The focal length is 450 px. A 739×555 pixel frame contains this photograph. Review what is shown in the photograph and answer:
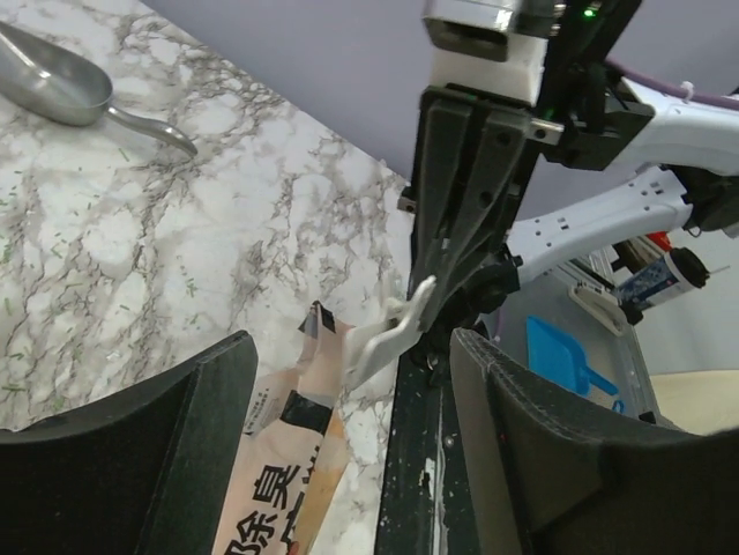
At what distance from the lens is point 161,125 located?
475 mm

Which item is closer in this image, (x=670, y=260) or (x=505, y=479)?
(x=505, y=479)

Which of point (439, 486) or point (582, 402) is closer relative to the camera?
point (582, 402)

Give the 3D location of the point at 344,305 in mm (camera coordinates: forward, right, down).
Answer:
(548, -35, 27)

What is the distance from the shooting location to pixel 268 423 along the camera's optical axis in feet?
0.86

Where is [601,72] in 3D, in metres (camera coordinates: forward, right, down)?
(0.297, 0.151, -0.140)

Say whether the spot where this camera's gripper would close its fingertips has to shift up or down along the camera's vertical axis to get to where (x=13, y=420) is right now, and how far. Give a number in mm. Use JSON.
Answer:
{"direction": "down", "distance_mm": 77}

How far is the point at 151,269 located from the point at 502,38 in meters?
0.36

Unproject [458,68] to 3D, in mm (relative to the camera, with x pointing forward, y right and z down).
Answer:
(236, 45, -112)

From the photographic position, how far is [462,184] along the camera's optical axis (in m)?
0.25

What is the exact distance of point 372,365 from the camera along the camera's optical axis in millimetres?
177

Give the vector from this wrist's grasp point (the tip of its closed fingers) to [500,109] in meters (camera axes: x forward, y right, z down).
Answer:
(0.083, 0.073, -0.108)

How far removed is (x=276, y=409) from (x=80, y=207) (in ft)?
1.00

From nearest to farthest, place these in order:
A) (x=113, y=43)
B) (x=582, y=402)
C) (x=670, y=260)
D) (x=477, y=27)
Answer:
1. (x=582, y=402)
2. (x=477, y=27)
3. (x=113, y=43)
4. (x=670, y=260)

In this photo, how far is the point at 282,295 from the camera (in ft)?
1.65

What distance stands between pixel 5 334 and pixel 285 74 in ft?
1.79

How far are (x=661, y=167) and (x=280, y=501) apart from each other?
0.51 meters

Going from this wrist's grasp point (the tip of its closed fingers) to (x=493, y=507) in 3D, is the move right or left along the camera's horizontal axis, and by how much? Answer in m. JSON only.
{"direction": "right", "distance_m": 0.033}

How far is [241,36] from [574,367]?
2.445 feet

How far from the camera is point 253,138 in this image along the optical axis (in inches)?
24.26

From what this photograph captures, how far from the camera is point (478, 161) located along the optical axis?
0.24 metres

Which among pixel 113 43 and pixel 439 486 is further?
pixel 113 43

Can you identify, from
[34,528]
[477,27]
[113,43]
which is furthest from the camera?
[113,43]

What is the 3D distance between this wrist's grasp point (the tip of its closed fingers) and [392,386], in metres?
0.39

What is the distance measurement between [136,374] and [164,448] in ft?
1.10

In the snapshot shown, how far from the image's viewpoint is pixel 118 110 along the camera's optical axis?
46.7 centimetres

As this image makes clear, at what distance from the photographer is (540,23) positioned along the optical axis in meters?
0.20
